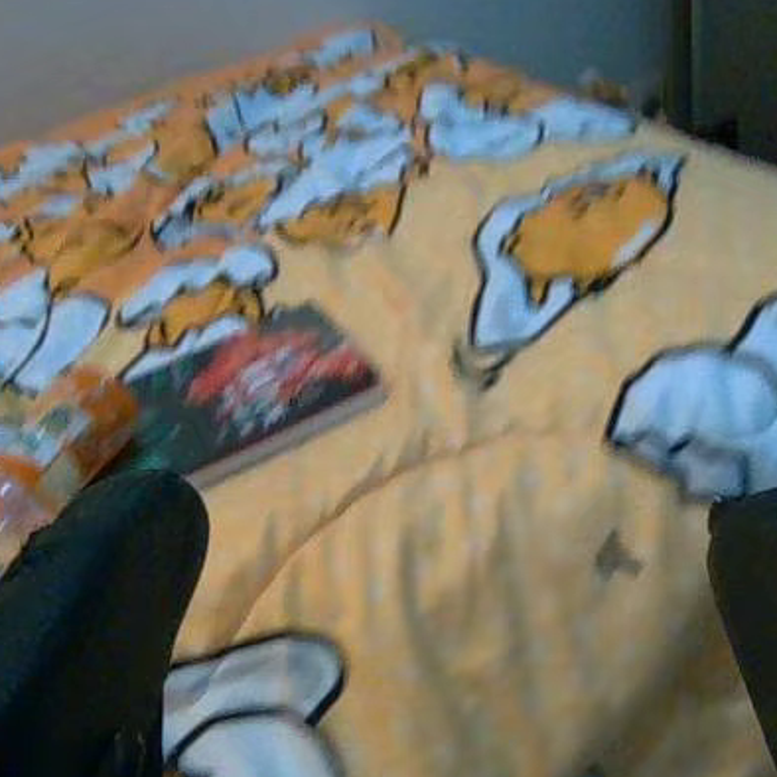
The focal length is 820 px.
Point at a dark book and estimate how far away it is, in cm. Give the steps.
Location: (253, 395)
Endpoints: (122, 458), (351, 344)
Size in pixels = √((351 - 122)² + (458 - 344)²) = 256 px
True size ≈ 16.4 cm
Distance = focal length × true size / size in pixels = 820 × 16.4 / 256 = 52.5 cm
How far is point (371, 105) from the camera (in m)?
0.969
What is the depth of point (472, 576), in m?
0.426
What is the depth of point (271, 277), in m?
0.660
